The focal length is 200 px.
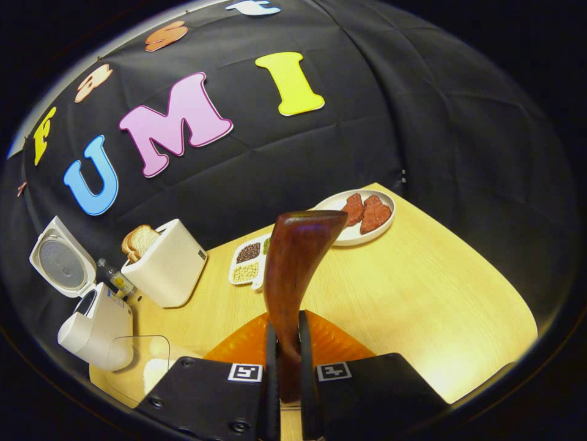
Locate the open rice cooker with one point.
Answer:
(96, 324)

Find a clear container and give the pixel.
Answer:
(145, 367)

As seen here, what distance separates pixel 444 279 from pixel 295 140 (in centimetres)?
56.3

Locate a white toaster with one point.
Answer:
(166, 263)

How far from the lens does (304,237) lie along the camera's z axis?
8.2cm

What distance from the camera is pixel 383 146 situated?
629mm

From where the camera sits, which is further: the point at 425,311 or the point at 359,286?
the point at 359,286

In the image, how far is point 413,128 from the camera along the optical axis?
53.8cm

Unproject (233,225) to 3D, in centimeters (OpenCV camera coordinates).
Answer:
(-20.7, 1.8, 66.0)

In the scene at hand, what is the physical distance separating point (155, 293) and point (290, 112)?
0.668 m

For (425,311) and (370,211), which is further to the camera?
(370,211)

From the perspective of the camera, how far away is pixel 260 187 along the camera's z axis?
619 mm

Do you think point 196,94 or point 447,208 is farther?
point 447,208

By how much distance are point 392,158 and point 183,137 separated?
0.746 m

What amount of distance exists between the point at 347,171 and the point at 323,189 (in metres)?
0.114

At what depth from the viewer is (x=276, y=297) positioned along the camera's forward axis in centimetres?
9.0

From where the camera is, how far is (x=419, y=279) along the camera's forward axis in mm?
228

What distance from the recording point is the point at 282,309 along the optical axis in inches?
3.62

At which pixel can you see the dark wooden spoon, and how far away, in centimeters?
(295, 263), 8.5 centimeters

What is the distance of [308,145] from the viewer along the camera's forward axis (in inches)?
22.92

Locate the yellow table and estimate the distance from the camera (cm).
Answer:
(414, 294), 21.3 cm

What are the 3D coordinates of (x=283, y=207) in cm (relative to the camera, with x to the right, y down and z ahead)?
(-3.4, -4.8, 66.4)
